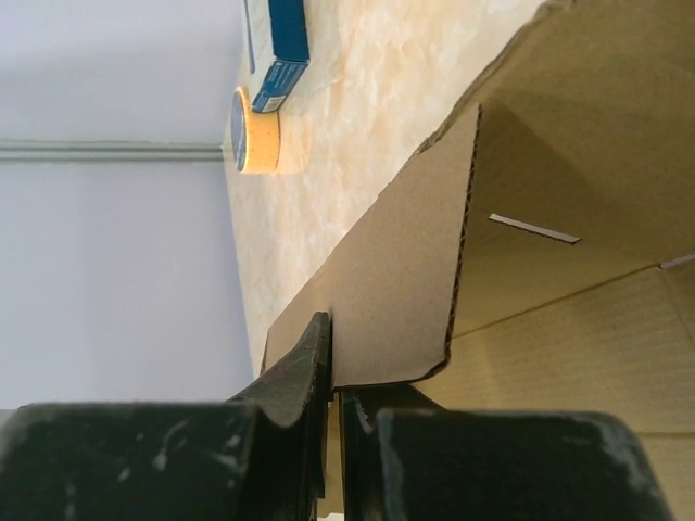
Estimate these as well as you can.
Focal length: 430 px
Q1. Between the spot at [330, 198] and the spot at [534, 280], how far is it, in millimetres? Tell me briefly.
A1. Estimated: 223 mm.

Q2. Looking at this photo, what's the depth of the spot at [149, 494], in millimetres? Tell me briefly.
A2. Close to 30 mm.

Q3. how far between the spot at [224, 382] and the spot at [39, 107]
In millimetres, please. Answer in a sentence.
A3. I get 568 mm.

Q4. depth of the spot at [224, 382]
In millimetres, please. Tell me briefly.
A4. About 821 mm from the camera.

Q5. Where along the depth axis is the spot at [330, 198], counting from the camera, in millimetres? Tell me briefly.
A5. 370 mm from the camera.

